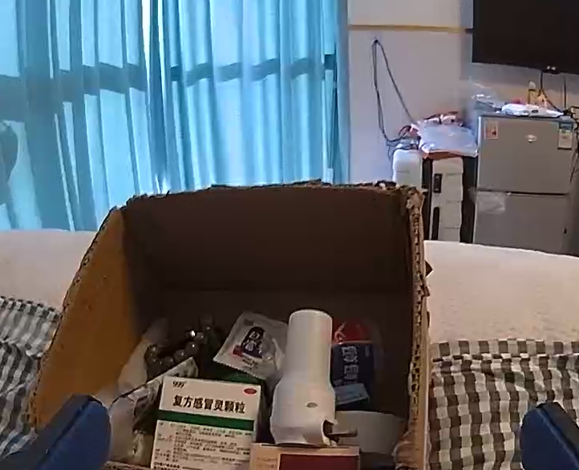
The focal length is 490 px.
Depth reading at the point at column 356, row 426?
31.0cm.

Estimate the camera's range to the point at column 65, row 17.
148.9cm.

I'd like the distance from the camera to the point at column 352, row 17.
201.0cm.

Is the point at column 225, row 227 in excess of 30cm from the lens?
Yep.

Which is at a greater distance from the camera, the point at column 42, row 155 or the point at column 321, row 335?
The point at column 42, row 155.

